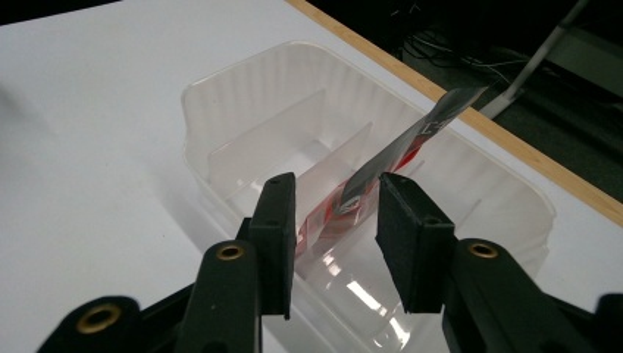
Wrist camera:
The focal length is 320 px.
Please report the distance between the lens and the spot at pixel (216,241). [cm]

Roughly 26 cm

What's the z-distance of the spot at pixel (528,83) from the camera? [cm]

Roughly 167 cm

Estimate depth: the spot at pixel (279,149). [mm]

Roughly 293 mm

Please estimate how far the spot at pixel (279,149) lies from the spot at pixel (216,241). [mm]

Roughly 98 mm

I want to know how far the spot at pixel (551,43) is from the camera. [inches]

Roughly 51 in

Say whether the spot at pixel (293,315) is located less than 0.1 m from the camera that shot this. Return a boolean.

False

